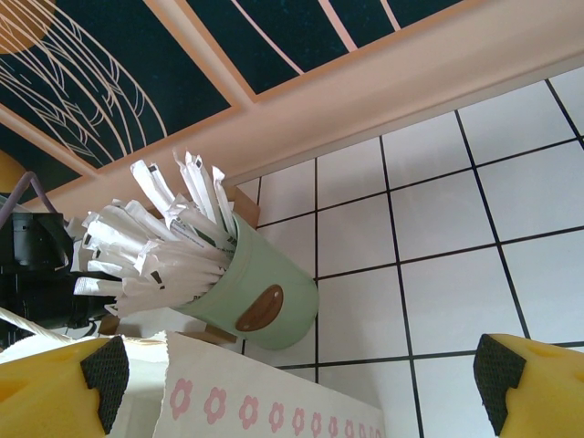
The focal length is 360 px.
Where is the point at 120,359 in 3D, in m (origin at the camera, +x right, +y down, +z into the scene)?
(-0.044, 0.035, 0.092)

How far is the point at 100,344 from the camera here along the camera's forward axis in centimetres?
8.5

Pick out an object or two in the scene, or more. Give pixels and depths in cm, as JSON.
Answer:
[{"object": "pale green cup", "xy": [260, 292], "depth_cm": 33.6}]

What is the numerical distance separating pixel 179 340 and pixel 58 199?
0.748 metres

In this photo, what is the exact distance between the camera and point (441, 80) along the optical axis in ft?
1.538

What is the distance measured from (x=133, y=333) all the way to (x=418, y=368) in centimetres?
38.8

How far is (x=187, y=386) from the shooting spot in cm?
13.9

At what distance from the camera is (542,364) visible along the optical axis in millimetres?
71

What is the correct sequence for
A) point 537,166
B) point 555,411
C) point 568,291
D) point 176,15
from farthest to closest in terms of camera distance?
point 176,15, point 537,166, point 568,291, point 555,411

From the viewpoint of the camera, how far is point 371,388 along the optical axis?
347mm

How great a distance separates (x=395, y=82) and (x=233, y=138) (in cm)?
25.6

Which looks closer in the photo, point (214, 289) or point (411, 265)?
point (214, 289)

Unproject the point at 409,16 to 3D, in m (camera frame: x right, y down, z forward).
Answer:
(0.134, -0.234, 0.406)

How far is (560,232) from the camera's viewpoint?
13.08 inches

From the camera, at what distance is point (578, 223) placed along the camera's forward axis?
0.329 m

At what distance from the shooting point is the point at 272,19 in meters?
0.416

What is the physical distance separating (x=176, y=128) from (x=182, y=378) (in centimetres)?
49.2

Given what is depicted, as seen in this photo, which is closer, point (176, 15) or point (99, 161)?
point (176, 15)
